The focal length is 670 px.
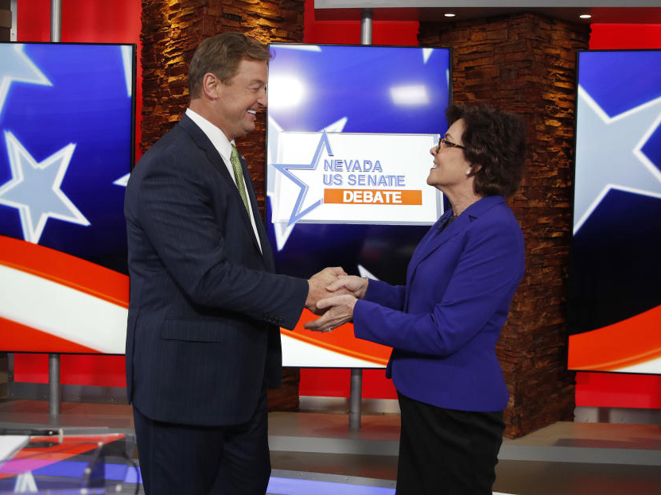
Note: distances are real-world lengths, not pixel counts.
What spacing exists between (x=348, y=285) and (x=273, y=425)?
2.15 m

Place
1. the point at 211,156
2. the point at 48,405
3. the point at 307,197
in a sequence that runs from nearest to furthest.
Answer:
the point at 211,156, the point at 307,197, the point at 48,405

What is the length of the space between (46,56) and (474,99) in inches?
98.6

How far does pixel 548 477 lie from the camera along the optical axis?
12.1 ft

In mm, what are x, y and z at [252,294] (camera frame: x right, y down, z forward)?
(-212, 128, 1820)

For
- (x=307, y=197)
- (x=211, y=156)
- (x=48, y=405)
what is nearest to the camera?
(x=211, y=156)

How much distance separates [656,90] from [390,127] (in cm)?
150

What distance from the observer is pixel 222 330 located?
6.08 ft

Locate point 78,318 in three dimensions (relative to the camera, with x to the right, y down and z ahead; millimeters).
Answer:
(-1458, 409, 3882)

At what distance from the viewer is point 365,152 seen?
3.68 meters

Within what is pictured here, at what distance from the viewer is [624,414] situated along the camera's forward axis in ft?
14.2

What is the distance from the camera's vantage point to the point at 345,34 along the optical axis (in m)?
4.49

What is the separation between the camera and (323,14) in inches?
158

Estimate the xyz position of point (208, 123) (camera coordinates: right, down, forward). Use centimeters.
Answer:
(-36, -37, 199)

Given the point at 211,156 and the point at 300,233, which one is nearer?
the point at 211,156

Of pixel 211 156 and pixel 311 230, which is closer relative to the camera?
pixel 211 156

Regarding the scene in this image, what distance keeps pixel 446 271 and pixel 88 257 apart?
2.63m

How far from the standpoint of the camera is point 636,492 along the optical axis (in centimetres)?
351

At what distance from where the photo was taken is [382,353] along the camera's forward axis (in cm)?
380

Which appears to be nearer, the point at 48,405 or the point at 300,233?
the point at 300,233

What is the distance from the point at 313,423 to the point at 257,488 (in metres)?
2.11

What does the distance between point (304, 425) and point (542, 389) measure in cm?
149

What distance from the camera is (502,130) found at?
75.9 inches
